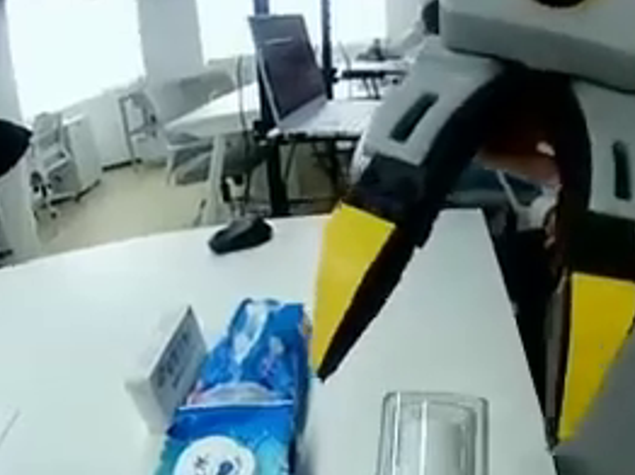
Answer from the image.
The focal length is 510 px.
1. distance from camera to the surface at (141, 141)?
454.6 cm.
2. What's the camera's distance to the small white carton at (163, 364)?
44.2 cm.
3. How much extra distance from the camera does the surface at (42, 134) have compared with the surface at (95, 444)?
345.7 cm.
